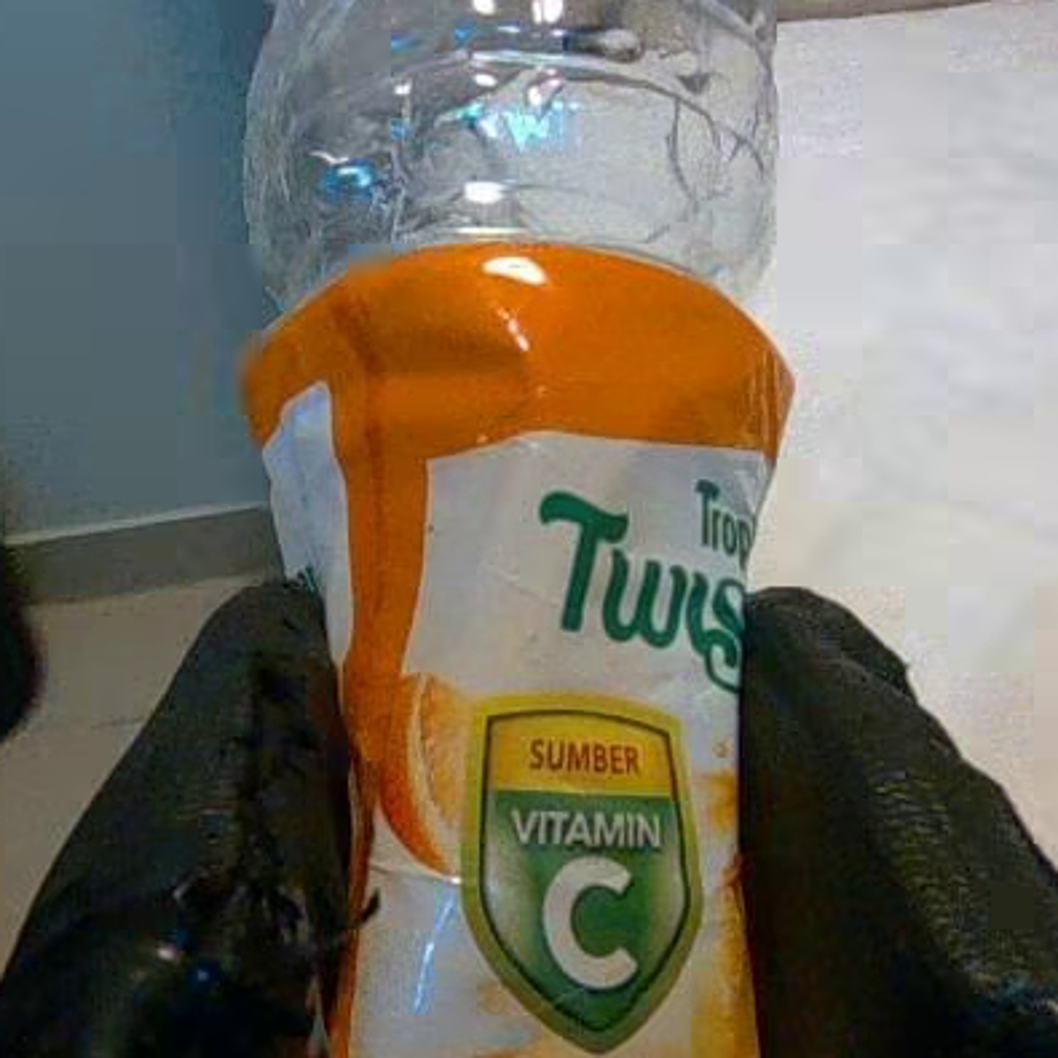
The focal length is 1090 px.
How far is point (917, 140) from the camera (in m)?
0.59
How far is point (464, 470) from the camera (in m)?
0.07
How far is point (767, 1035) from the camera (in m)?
0.07
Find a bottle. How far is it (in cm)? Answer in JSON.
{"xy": [515, 395], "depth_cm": 7.5}
